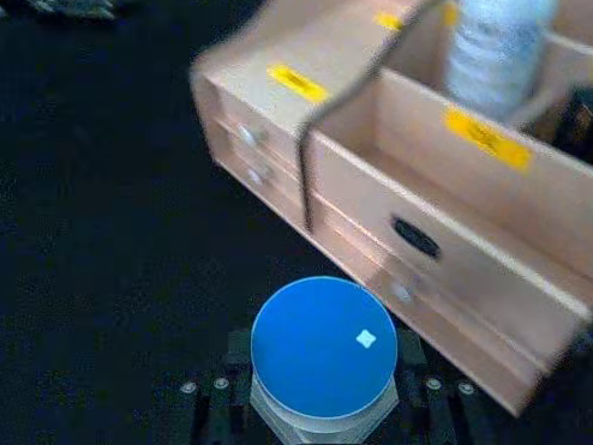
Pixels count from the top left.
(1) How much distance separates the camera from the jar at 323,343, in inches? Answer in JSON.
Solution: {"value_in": 5.9}
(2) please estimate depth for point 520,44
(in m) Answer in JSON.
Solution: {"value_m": 0.218}
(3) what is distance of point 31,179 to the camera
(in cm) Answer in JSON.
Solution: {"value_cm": 39.2}
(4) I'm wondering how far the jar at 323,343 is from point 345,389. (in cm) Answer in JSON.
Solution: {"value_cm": 1.5}
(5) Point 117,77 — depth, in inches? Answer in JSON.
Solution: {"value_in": 19.2}
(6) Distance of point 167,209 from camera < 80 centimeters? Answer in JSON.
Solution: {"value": true}
